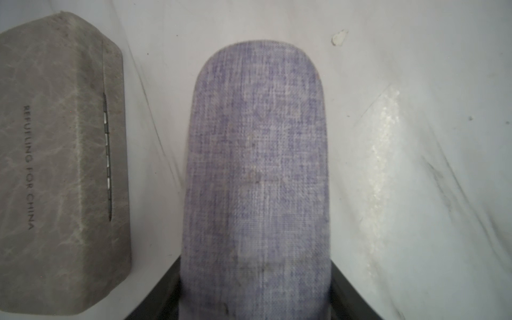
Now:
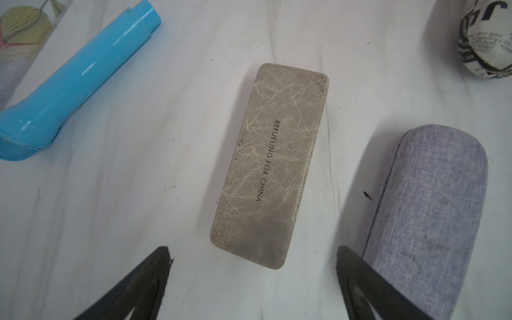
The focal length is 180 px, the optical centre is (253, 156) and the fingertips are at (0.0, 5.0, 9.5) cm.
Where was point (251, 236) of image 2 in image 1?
[34, 282]
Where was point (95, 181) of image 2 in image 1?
out of view
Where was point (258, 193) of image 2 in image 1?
[29, 217]
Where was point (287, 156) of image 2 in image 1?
[48, 149]
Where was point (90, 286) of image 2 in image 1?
out of view
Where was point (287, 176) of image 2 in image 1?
[55, 177]
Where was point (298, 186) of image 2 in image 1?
[71, 185]
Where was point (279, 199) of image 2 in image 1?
[53, 215]
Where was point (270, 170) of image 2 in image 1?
[34, 179]
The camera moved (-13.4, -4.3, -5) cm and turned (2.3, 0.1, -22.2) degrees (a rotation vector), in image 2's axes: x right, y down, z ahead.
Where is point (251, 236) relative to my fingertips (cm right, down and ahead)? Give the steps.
In image 1: (34, 282)
Lens distortion: small
Without the rotation = (34, 282) rotated by (-2.3, -0.1, 22.2) degrees = (-4, 198)
Disparity in x = -4 - 251 = -255 px
Pixels from centre = -4 - 253 = -257 px
Depth = (focal length × move right - pixels from centre × move ahead) / disparity = (180 × (-13.4) - (-257) × (-5)) / (-255) = (-2412 - 1285) / (-255) = -3697 / (-255) = 14.5 cm
Right of the camera ≈ -0.2 cm
Down from the camera ≈ 6.1 cm
Offset = (right, down, depth) - fingertips = (-0.2, 6.1, 14.5) - (0.0, 5.0, 9.5) = (-0.2, 1.1, 5.0) cm
Would the fingertips close on that exact spot? no
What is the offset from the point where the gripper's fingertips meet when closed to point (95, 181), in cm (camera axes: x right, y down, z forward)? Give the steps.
In image 1: out of view, so can't triangulate
Estimated depth ≈ 21.1 cm
Right of the camera ≈ -18.6 cm
Down from the camera ≈ 2.8 cm
Offset = (right, down, depth) - fingertips = (-18.6, 2.8, 21.1) - (0.0, 5.0, 9.5) = (-18.6, -2.2, 11.6) cm
Would the fingertips close on that exact spot? no
